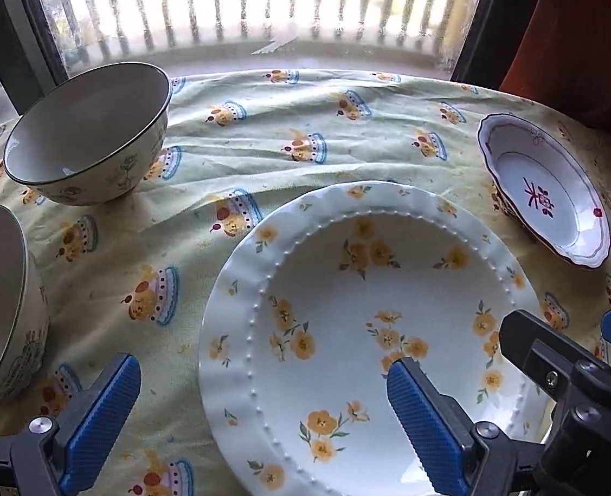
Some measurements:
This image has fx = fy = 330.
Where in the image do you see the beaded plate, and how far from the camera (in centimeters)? (366, 347), 18.2 cm
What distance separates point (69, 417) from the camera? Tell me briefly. It's about 6.4 cm away.
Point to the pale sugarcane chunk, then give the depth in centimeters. I can't see the pale sugarcane chunk here.
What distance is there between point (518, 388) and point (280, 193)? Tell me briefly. They're about 20.3 cm apart.
